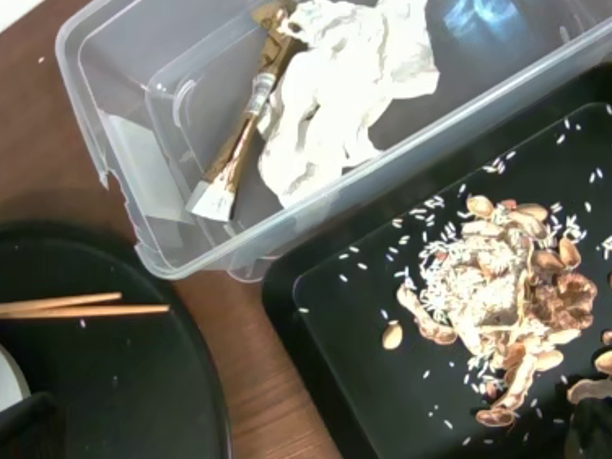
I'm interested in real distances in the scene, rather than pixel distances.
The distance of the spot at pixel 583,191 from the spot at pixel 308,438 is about 24.8 cm.
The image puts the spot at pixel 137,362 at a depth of 40.5 cm.
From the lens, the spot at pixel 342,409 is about 35.4 cm away.
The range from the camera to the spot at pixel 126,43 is 36.8 cm.
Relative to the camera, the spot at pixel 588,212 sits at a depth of 33.5 cm.
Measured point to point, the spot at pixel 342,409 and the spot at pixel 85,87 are 26.6 cm apart.
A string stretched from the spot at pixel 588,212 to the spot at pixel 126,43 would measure 33.0 cm.
